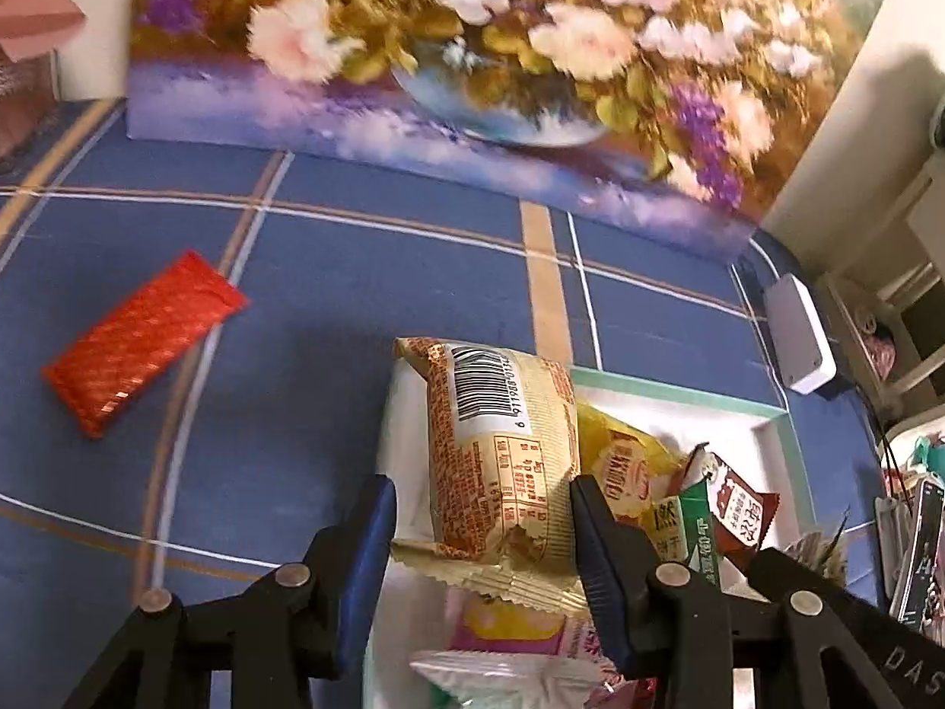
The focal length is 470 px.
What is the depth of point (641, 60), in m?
0.282
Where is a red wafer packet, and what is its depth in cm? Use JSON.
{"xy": [151, 330], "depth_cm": 20.9}
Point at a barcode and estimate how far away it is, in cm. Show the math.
Pixel: (485, 388)
Edge pixels: (454, 385), (515, 380)
Apparent span = sqrt((515 - 454)^2 + (385 - 380)^2) = 61 px
True span: about 1.9 cm
Distance from the camera = focal length * true span / apparent span = 470 * 1.9 / 61 = 14.6 cm
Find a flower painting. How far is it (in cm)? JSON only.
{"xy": [624, 34], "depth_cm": 26.7}
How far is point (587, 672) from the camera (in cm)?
14.6
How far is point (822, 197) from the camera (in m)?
0.466
